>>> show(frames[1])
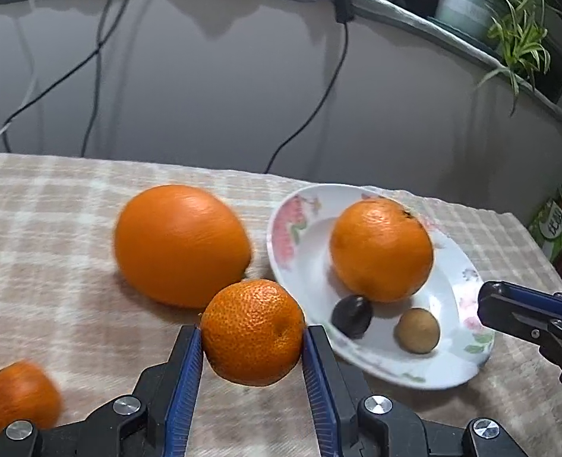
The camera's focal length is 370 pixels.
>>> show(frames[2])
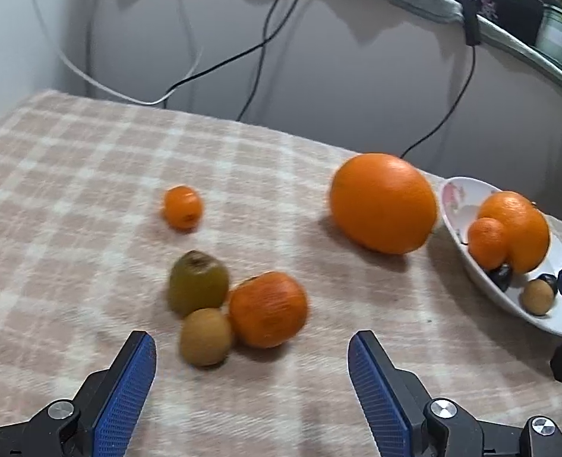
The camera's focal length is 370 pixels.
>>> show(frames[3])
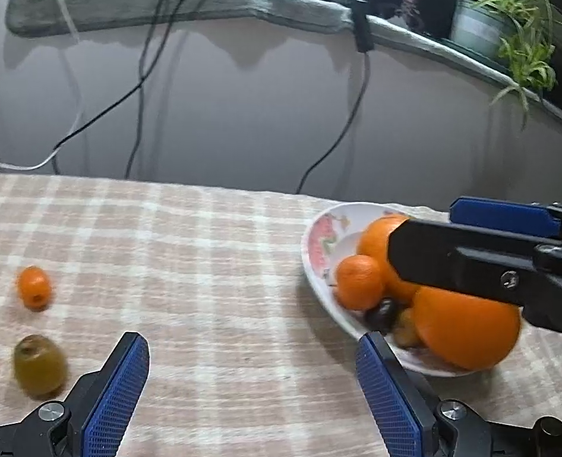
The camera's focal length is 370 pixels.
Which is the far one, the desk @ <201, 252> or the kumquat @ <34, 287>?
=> desk
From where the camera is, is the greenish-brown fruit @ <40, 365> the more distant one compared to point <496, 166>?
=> no
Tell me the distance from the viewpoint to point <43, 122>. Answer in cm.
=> 40.8
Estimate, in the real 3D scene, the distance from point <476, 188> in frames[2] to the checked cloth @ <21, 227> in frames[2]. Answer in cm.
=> 37.7
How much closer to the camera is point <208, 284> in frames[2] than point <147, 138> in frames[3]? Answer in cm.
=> 29.7
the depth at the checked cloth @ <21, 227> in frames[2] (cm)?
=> 17.9
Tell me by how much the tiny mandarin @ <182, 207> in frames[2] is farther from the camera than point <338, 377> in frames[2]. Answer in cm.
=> 3.9
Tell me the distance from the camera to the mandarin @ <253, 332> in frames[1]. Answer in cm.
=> 10.8
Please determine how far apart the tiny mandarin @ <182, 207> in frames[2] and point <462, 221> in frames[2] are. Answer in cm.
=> 23.1
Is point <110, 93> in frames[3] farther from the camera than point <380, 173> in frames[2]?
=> yes
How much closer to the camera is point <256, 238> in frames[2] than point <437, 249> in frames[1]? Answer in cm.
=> 5.7
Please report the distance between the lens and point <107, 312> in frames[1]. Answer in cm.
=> 18.1
